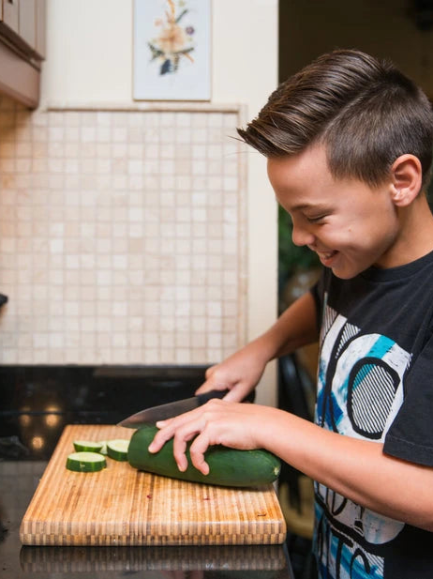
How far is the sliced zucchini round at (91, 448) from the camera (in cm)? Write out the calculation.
Opposite edges: (73, 445), (105, 448)
Actual size ≈ 4.7 cm
Apparent size = √((105 - 73)² + (448 - 445)²) = 32 px
Focal length ≈ 820 px
Distance = focal length · actual size / apparent size = 820 · 4.7 / 32 = 120.4 cm
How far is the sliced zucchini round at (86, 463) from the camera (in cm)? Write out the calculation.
Opposite edges: (66, 462), (106, 462)
Actual size ≈ 5.5 cm
Apparent size = 106 - 66 = 40 px
Distance = focal length · actual size / apparent size = 820 · 5.5 / 40 = 112.8 cm
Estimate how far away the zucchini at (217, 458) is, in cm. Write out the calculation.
Opposite edges: (128, 444), (278, 477)
Actual size ≈ 18.6 cm
Apparent size = √((278 - 128)² + (477 - 444)²) = 154 px
Distance = focal length · actual size / apparent size = 820 · 18.6 / 154 = 99.0 cm
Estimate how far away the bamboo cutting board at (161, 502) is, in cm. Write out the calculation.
Opposite edges: (20, 523), (286, 523)
Actual size ≈ 30.6 cm
Apparent size = 286 - 20 = 266 px
Distance = focal length · actual size / apparent size = 820 · 30.6 / 266 = 94.3 cm
